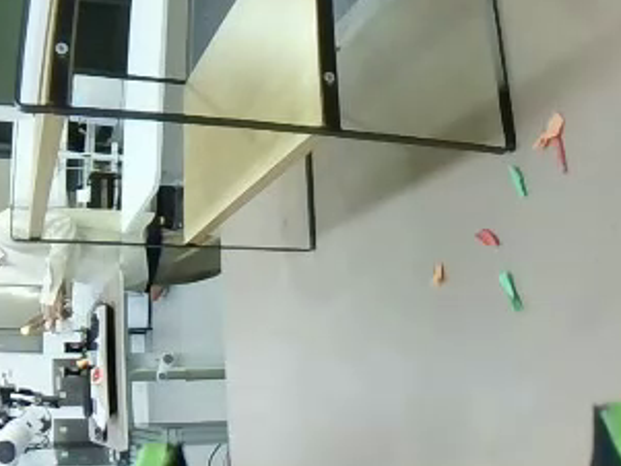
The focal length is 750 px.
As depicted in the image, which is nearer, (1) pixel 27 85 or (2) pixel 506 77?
(1) pixel 27 85

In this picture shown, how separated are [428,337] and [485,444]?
12.1cm

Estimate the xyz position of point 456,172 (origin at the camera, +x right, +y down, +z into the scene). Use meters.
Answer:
(0.125, -0.052, 0.624)

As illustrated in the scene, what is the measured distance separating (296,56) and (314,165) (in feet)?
1.278

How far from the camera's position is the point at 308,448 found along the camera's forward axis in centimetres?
91.2

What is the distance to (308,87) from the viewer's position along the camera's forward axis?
0.510 m

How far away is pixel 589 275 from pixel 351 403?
1.297 ft

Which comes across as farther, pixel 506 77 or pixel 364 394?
pixel 364 394

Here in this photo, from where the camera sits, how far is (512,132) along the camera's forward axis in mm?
553

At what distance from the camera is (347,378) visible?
81.3cm

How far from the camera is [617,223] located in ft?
1.467

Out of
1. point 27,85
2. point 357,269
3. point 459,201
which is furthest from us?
point 357,269

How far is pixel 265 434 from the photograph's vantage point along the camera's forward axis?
1.071 m

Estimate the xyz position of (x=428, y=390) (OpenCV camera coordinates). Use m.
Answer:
(0.106, 0.144, 0.657)

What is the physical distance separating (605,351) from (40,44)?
0.442 m

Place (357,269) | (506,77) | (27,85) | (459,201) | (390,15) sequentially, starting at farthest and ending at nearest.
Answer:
1. (357,269)
2. (390,15)
3. (459,201)
4. (506,77)
5. (27,85)

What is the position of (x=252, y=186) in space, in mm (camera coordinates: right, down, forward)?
(-50, -39, 628)

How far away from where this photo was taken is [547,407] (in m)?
0.505

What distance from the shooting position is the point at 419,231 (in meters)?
0.679

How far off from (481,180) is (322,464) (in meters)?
0.452

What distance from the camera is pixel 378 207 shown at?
75.6 centimetres

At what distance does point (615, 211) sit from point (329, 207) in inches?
18.03

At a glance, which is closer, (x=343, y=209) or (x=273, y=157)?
(x=273, y=157)
